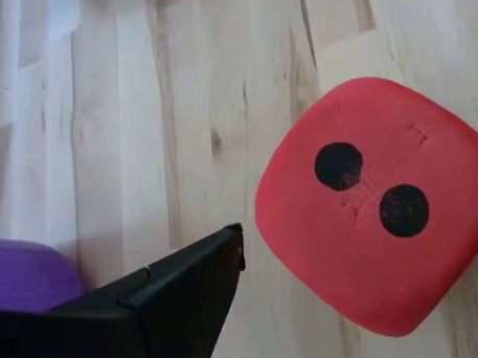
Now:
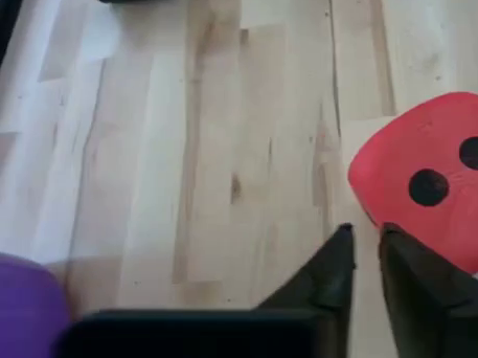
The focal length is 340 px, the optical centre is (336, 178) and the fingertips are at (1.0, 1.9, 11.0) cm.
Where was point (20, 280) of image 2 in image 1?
[22, 263]
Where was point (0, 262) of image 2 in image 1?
[1, 248]
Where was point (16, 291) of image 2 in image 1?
[18, 273]
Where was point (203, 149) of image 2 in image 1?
[179, 108]
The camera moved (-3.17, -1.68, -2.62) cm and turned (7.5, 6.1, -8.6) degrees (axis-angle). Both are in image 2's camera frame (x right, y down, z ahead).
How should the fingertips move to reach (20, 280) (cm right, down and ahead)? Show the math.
Same point in image 1: (22, 263)
Lens distortion: small
Without the rotation = (22, 263) rotated by (-7.5, -6.1, 8.6) degrees = (-81, 266)
Parallax in x = -81 - 20 = -101 px
Pixels from centre = -81 - 336 = -417 px
Depth = (focal length * move right - pixels from centre * move ahead) / parallax = (340 * (-3.17) - (-417) * (-2.62)) / (-101) = (-1077.8 - 1092.54) / (-101) = -2170.34 / (-101) = 21.5 cm
Right of the camera: about -20.3 cm
Down from the camera: about 6.5 cm
From the fingertips = (right, down, depth) - fingertips = (-20.3, 6.5, 21.5) - (1.0, 1.9, 11.0) = (-21.3, 4.6, 10.5) cm
Between the fingers? no
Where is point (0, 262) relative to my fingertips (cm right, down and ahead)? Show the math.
Same point in image 1: (1, 248)
Lens distortion: small
Without the rotation = (1, 248) rotated by (-7.5, -6.1, 8.6) degrees = (-103, 245)
Parallax in x = -103 - 0 = -103 px
Pixels from centre = -103 - 336 = -439 px
Depth = (focal length * move right - pixels from centre * move ahead) / parallax = (340 * (-3.17) - (-439) * (-2.62)) / (-103) = (-1077.8 - 1150.18) / (-103) = -2227.98 / (-103) = 21.6 cm
Right of the camera: about -21.6 cm
Down from the camera: about 5.4 cm
From the fingertips = (right, down, depth) - fingertips = (-21.6, 5.4, 21.6) - (1.0, 1.9, 11.0) = (-22.6, 3.5, 10.6) cm
Between the fingers? no
